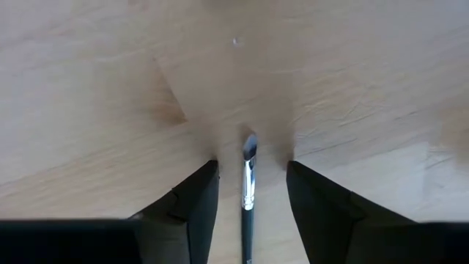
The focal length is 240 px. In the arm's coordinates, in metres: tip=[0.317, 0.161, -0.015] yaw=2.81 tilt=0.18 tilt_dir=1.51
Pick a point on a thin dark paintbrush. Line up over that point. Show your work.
Thin dark paintbrush: at (248, 184)
Where the gripper would land: (256, 170)
Error right in the image ≈ -0.004 m
Error up in the image ≈ -0.008 m
Image right, in the arm's axes = (cos(yaw), sin(yaw)) = (cos(2.81), sin(2.81)) = (-0.946, 0.326)
Image up, in the arm's axes = (-sin(yaw), cos(yaw)) = (-0.326, -0.946)
Move = error right × image right + error up × image up = -0.004 × (-0.946, 0.326) + (-0.008) × (-0.326, -0.946) = (0.006, 0.006) m
Goal = tip + move = (0.317, 0.161) + (0.006, 0.006) = (0.323, 0.167) m
Length of the move = √(0.006² + 0.006²) = 0.008 m
Lined up before the move (within 0.02 m)? 0.008 < 0.02, so yes
